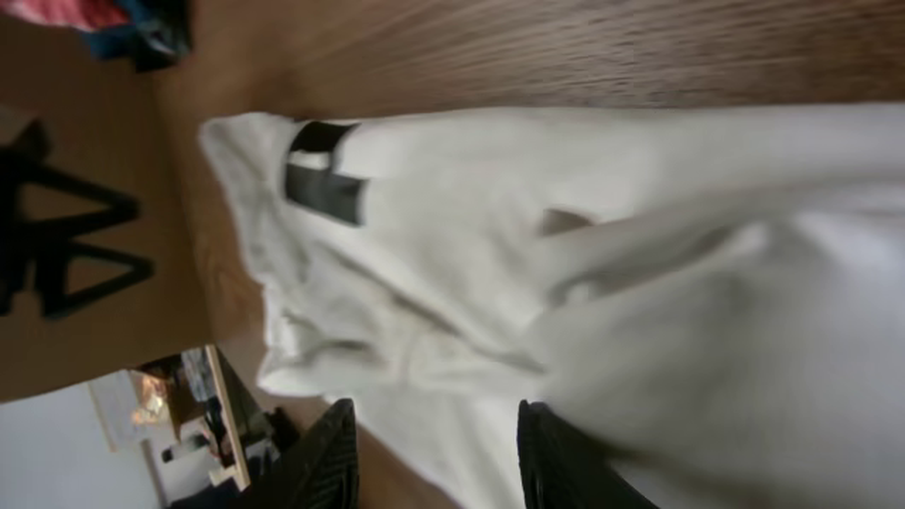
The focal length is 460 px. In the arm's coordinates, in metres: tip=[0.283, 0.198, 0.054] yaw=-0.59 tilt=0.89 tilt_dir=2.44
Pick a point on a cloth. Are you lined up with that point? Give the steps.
Cloth: at (624, 263)
Going straight down, the gripper lands at: (581, 348)
Gap right in the picture ≈ 0.002 m
Gap up in the picture ≈ 0.022 m
Picture right, in the arm's axes = (cos(yaw), sin(yaw)) = (cos(-0.59), sin(-0.59)) = (0.831, -0.556)
Picture up, in the arm's axes = (-sin(yaw), cos(yaw)) = (0.556, 0.831)
Move = gap right * picture right + gap up * picture up = 0.002 * (0.831, -0.556) + 0.022 * (0.556, 0.831) = (0.014, 0.017) m
Target = tip + move = (0.283, 0.198) + (0.014, 0.017) = (0.297, 0.215) m
Length of the move = sqrt(0.014^2 + 0.017^2) = 0.022 m
Lined up (within 0.02 m)? 0.022 >= 0.02, so no
